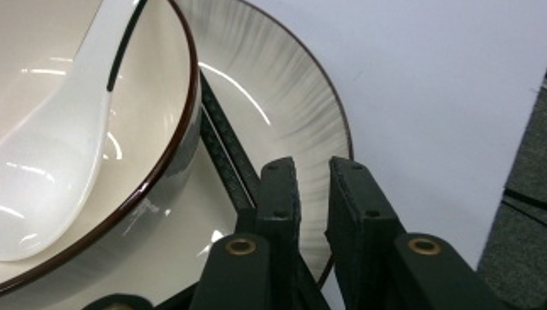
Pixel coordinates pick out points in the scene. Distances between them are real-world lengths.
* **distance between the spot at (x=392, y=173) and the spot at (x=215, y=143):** 8.2 cm.
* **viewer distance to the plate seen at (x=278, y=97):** 16.8 cm.
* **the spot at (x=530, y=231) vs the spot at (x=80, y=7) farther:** The spot at (x=530, y=231).
